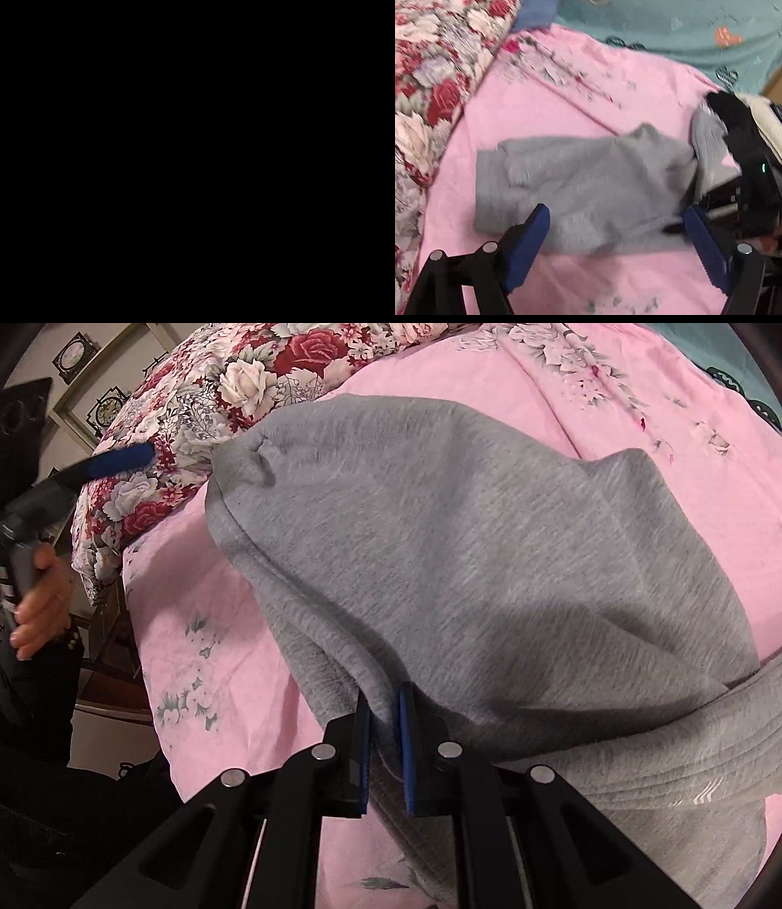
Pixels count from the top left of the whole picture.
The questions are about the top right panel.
- which farther point x=544, y=257 or point x=745, y=159: point x=544, y=257
- distance the pink bedsheet at x=616, y=307 to point x=658, y=282: 6.2 centimeters
- camera-to-pink bedsheet at x=616, y=307 distance: 17.2 centimeters
- point x=588, y=243 / point x=570, y=109 distance: 24.5 centimeters
- depth gap point x=776, y=65 vs point x=570, y=109: 33.0 centimeters
- measured depth of point x=658, y=282: 20.1 centimeters
- estimated depth of point x=588, y=243: 21.1 centimeters
